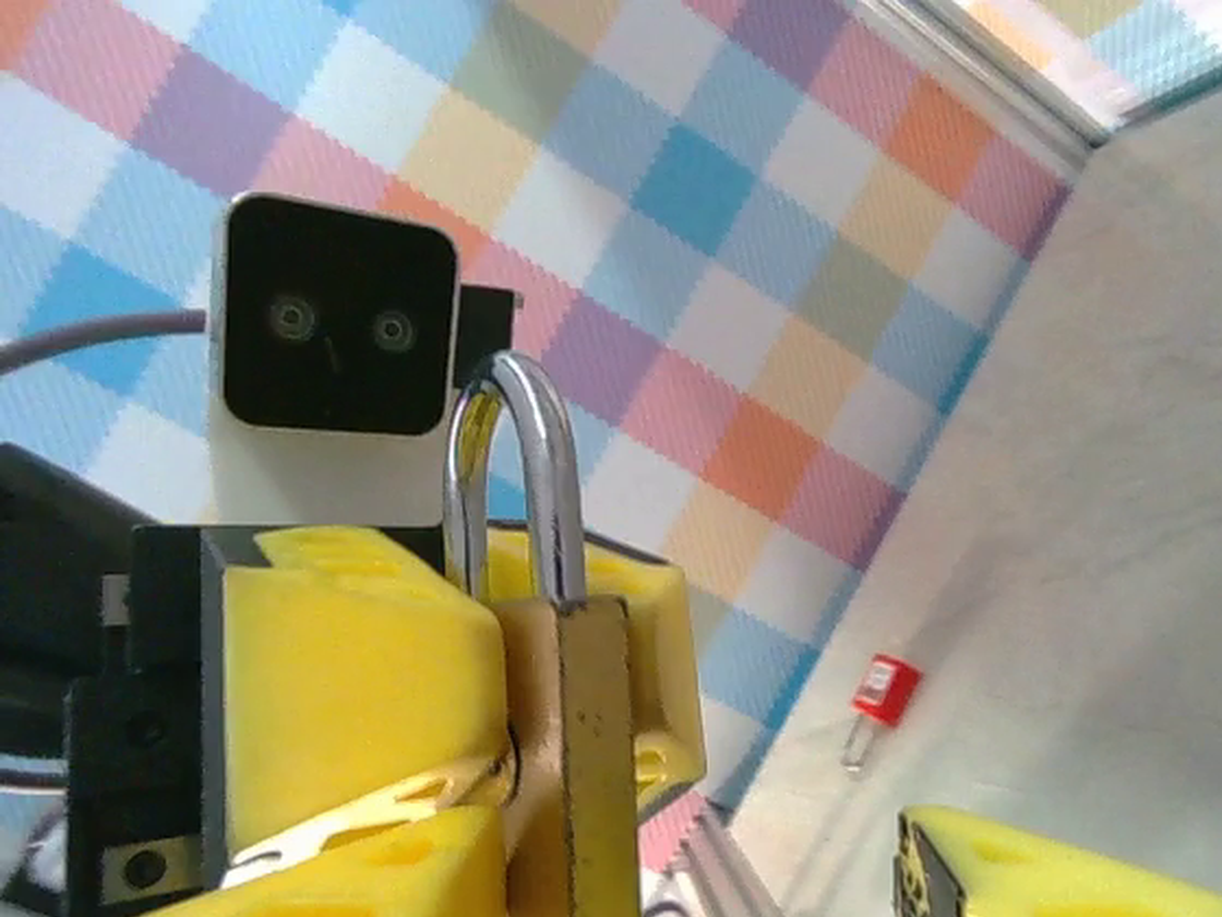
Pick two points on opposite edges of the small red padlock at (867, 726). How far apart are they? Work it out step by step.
True size ≈ 9.3 cm
Edges: (847, 768), (901, 660)
Size in the image = √((901 - 847)² + (768 - 660)²) = 121 px
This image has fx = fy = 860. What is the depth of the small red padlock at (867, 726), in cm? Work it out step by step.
Depth = focal length · true size / size in the image = 860 · 9.3 / 121 = 66.1 cm
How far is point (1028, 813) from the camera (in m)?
0.466
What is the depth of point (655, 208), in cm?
75.3
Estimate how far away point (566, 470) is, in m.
0.099
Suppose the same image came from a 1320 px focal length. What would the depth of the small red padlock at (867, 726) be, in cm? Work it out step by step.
Depth = focal length · true size / size in the image = 1320 · 9.3 / 121 = 101.5 cm
